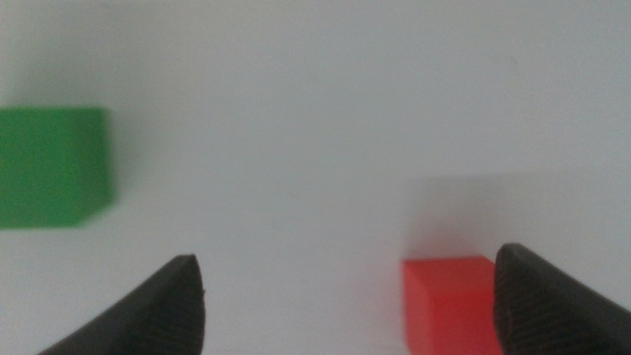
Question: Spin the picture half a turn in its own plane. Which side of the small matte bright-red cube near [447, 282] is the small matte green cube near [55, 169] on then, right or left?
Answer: right

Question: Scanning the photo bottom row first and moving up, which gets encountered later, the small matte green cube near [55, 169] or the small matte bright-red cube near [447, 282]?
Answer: the small matte green cube

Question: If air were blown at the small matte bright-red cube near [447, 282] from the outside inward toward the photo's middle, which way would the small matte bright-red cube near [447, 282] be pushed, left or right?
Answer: left

